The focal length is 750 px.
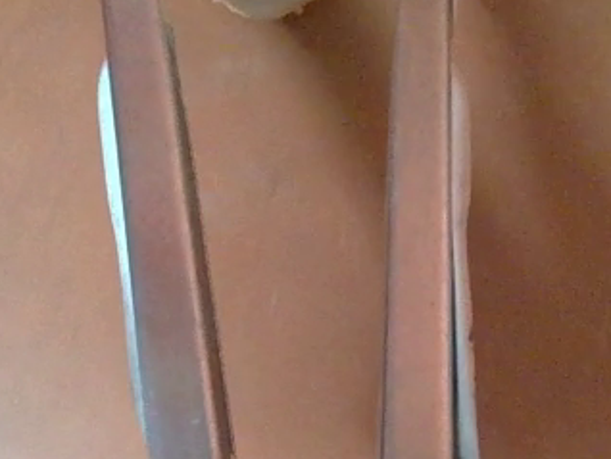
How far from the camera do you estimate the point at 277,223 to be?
0.486ft

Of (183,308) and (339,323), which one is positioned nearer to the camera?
(183,308)

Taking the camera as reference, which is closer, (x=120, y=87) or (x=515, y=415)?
(x=120, y=87)

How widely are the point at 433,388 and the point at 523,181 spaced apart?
0.09 meters

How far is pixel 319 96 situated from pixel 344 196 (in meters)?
0.02

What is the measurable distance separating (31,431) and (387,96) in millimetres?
95

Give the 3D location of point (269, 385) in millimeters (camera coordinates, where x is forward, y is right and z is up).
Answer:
(144, -7, -30)

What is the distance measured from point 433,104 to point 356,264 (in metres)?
0.06

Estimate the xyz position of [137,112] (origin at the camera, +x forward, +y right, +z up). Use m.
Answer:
(0.086, -0.019, 0.013)

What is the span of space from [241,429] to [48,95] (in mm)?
74

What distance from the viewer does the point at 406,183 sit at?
8.4 centimetres

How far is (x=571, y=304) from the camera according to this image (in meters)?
0.15

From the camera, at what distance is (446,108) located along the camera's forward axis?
0.09 m

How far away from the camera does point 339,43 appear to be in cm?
15.4

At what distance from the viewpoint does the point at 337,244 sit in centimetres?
14.9

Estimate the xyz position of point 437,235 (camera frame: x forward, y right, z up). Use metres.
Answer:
(0.082, 0.014, -0.001)

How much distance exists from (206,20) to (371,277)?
0.06 metres

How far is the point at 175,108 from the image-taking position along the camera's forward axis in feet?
0.29

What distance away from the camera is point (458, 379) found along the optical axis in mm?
77

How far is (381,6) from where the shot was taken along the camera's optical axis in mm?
156

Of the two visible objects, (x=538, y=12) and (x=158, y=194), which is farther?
(x=538, y=12)
